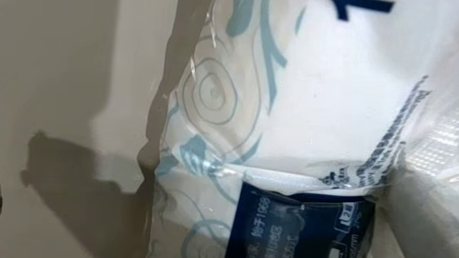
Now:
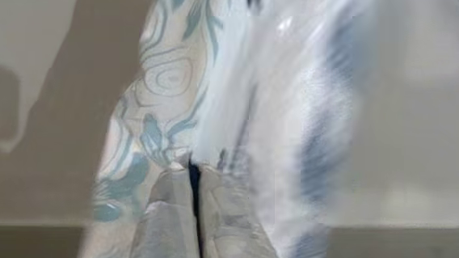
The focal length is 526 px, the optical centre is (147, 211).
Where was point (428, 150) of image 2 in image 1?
out of view
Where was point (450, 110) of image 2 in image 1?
out of view
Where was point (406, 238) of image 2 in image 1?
out of view
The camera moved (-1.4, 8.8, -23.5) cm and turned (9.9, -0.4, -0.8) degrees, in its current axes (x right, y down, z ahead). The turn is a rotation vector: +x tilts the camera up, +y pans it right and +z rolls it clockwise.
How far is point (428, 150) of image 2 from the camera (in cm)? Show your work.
In image 1: out of view, so can't triangulate
Depth ≈ 36.5 cm
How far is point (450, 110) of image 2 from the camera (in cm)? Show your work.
In image 1: out of view, so can't triangulate
Depth ≈ 35.5 cm
